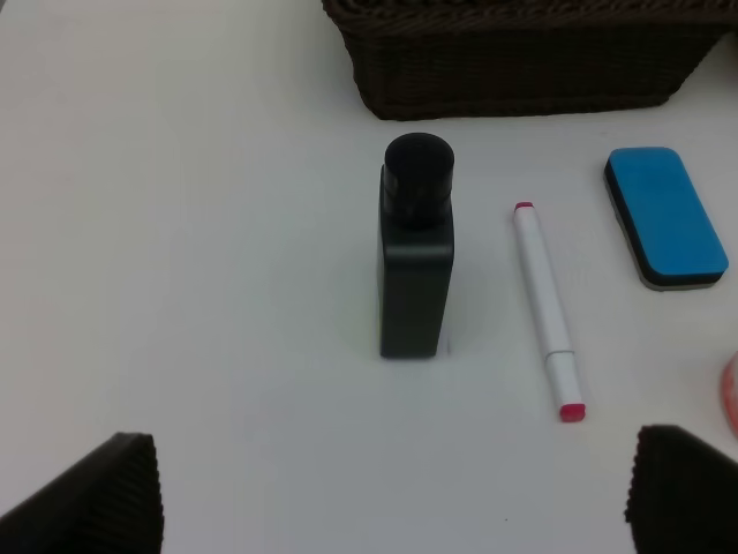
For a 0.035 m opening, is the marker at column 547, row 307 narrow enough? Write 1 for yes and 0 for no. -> 1
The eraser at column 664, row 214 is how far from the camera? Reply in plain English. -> Around 0.462 m.
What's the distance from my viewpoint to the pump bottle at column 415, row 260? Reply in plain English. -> I'd estimate 0.332 m.
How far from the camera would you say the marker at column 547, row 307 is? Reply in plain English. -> It's about 0.422 m away.
